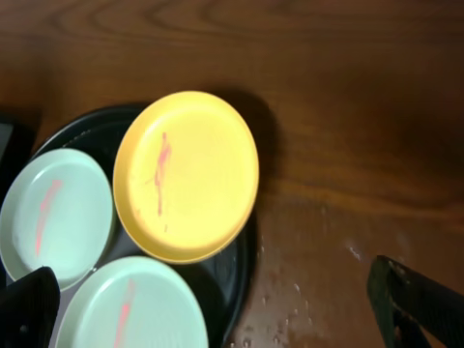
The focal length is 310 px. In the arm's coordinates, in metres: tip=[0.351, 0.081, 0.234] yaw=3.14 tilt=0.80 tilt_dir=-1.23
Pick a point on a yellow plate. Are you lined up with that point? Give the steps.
Yellow plate: at (186, 163)
Where the gripper would land if lowered vertically: (284, 278)
Error right in the picture ≈ -0.101 m
Error up in the picture ≈ 0.127 m
Picture right, in the arm's axes = (cos(yaw), sin(yaw)) = (cos(3.14), sin(3.14)) = (-1.000, 0.002)
Picture up, in the arm's axes = (-sin(yaw), cos(yaw)) = (-0.002, -1.000)
Move = error right × picture right + error up × picture up = -0.101 × (-1.000, 0.002) + 0.127 × (-0.002, -1.000) = (0.101, -0.127) m
Goal = tip + move = (0.351, 0.081) + (0.101, -0.127) = (0.452, -0.046) m
Distance to move = √(0.101² + (-0.127)²) = 0.162 m
Lined up (within 0.02 m)? 0.162 ≥ 0.02, so no
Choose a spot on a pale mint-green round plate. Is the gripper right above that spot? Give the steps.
Pale mint-green round plate: at (132, 309)
Where the gripper would land if lowered vertically: (284, 278)
Error right in the picture ≈ -0.170 m
Error up in the picture ≈ -0.035 m
Picture right, in the arm's axes = (cos(yaw), sin(yaw)) = (cos(3.14), sin(3.14)) = (-1.000, 0.002)
Picture up, in the arm's axes = (-sin(yaw), cos(yaw)) = (-0.002, -1.000)
Move = error right × picture right + error up × picture up = -0.170 × (-1.000, 0.002) + (-0.035) × (-0.002, -1.000) = (0.170, 0.035) m
Goal = tip + move = (0.351, 0.081) + (0.170, 0.035) = (0.521, 0.116) m
Distance to move = √(0.170² + 0.035²) = 0.174 m
Lined up (within 0.02 m)? 0.174 ≥ 0.02, so no
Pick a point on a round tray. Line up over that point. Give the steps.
Round tray: at (217, 276)
Where the gripper would land if lowered vertically: (284, 278)
Error right in the picture ≈ -0.070 m
Error up in the picture ≈ 0.001 m
Picture right, in the arm's axes = (cos(yaw), sin(yaw)) = (cos(3.14), sin(3.14)) = (-1.000, 0.002)
Picture up, in the arm's axes = (-sin(yaw), cos(yaw)) = (-0.002, -1.000)
Move = error right × picture right + error up × picture up = -0.070 × (-1.000, 0.002) + 0.001 × (-0.002, -1.000) = (0.070, -0.001) m
Goal = tip + move = (0.351, 0.081) + (0.070, -0.001) = (0.421, 0.080) m
Distance to move = √(0.070² + (-0.001)²) = 0.070 m
Lined up already (within 0.02 m)? 0.070 ≥ 0.02, so no
